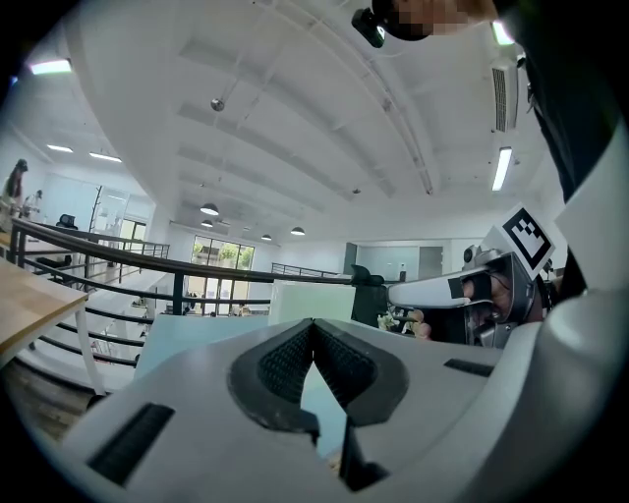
Estimate depth: point (388,236). Answer in cm. -> 436cm
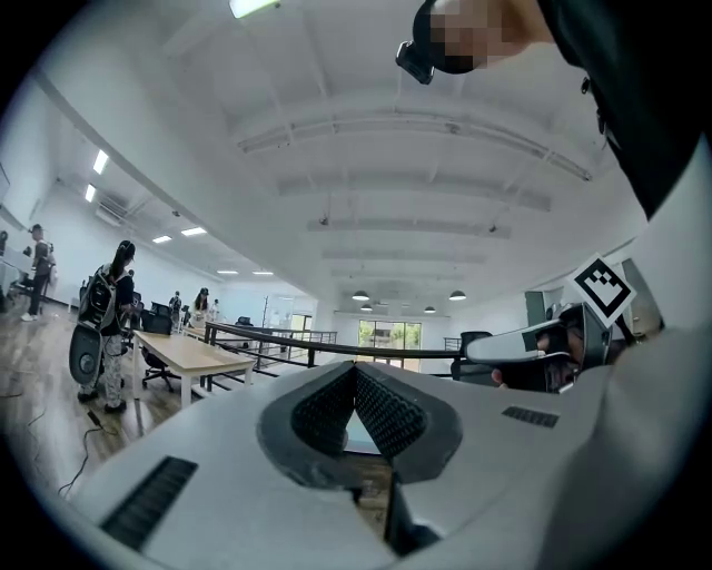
Estimate depth: point (333,228). Answer in cm. -> 431cm
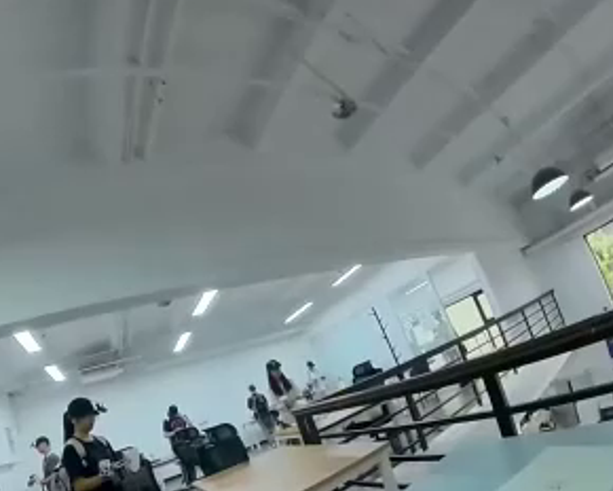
Estimate depth: point (203,197). Answer in cm. -> 279cm
